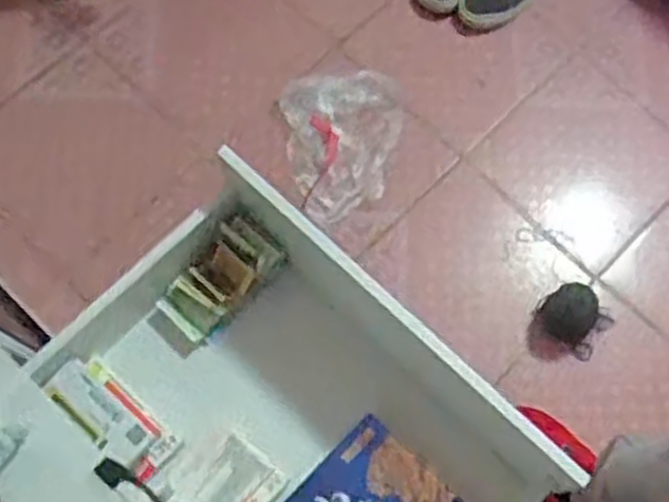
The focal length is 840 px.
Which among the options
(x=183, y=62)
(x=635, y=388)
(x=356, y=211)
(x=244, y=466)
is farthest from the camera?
(x=183, y=62)

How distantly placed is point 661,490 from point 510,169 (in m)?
0.79

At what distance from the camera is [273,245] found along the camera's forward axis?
91.6 centimetres

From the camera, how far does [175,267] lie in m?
0.91

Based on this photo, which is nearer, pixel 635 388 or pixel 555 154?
pixel 635 388

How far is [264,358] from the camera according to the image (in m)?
0.93

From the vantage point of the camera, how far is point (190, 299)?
916 mm

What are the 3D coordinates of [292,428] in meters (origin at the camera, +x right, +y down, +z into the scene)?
(-0.046, 0.192, 0.907)

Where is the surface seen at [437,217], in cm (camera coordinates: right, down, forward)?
(17.5, -5.7, 143.2)

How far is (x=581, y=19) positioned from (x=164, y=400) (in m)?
1.04

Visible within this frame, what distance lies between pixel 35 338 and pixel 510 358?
2.304 ft

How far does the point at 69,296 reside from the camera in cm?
136.9

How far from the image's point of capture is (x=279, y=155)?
4.687 ft

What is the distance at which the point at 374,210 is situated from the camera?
4.664 ft

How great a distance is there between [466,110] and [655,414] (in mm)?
609

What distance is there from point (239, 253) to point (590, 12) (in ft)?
3.02

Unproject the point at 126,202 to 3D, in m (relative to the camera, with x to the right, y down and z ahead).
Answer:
(-0.338, -0.078, 1.412)

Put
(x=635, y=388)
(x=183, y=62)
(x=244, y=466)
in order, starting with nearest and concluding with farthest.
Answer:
(x=244, y=466) < (x=635, y=388) < (x=183, y=62)

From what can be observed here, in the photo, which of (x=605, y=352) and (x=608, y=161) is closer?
(x=605, y=352)

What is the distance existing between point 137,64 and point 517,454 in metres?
1.03

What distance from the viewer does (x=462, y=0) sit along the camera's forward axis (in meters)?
1.53

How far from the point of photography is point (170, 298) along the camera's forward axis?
0.92m

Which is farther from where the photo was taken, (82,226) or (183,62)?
(183,62)
